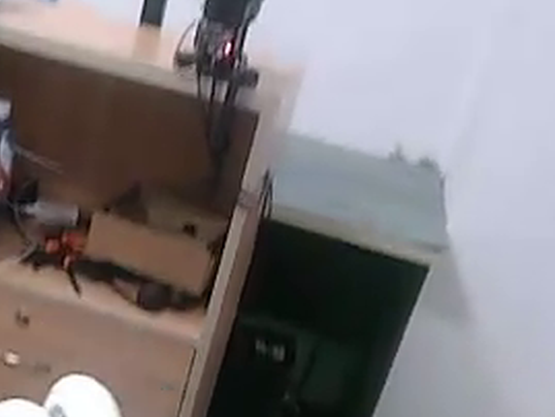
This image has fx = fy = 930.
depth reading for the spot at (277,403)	1.6 metres
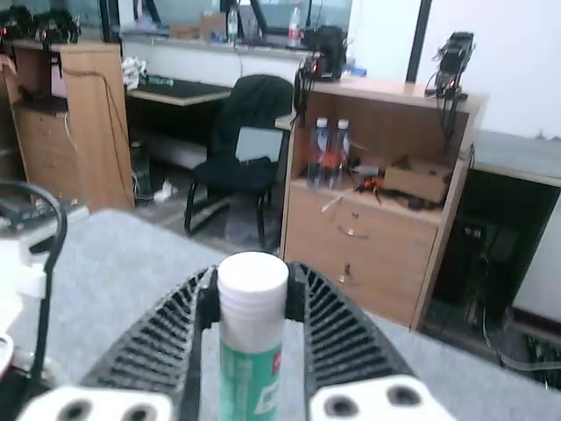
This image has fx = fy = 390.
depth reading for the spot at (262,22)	2.3 metres
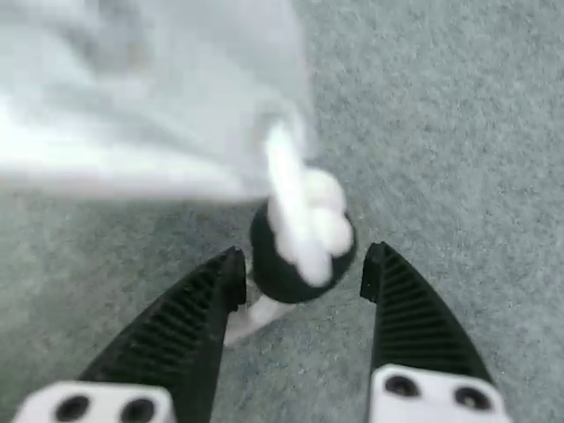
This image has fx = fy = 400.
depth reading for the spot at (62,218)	0.2 metres
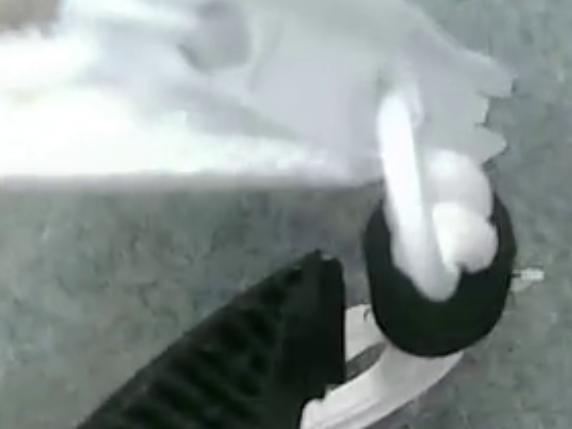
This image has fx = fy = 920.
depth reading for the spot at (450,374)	0.3 metres
